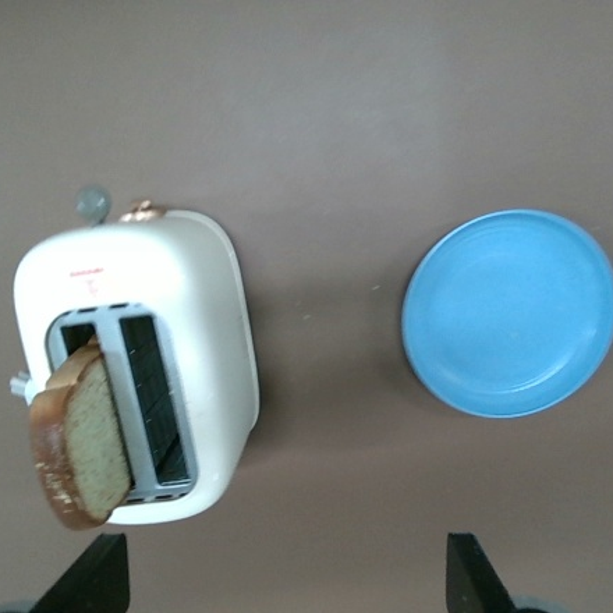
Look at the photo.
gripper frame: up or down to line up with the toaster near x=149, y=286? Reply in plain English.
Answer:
For pointing at the toaster near x=149, y=286, the required vertical shift in the gripper's own frame is up.
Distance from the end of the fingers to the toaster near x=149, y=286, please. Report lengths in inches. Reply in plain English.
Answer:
Right now, the toaster near x=149, y=286 is 9.6 in from the gripper tips.
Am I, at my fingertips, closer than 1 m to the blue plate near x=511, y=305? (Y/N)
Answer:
Y
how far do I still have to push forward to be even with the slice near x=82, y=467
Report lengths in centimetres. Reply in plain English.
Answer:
The approach depth from the fingertips to the slice near x=82, y=467 is about 16.7 cm.
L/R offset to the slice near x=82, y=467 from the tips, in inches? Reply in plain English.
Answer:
To line the gripper up with the slice near x=82, y=467, it needs to move 5.5 in left.
